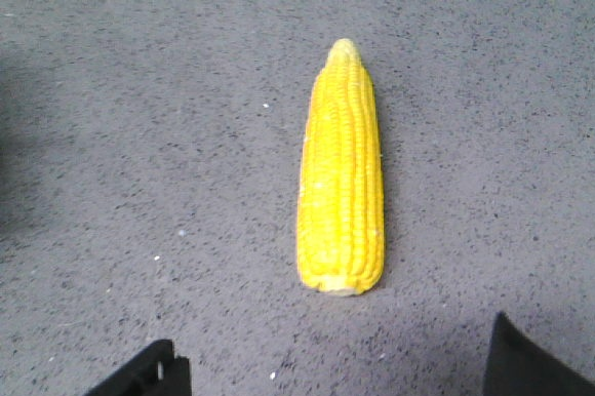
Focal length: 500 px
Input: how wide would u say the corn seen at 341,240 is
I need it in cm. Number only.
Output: 4.8
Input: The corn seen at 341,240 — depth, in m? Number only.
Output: 0.275
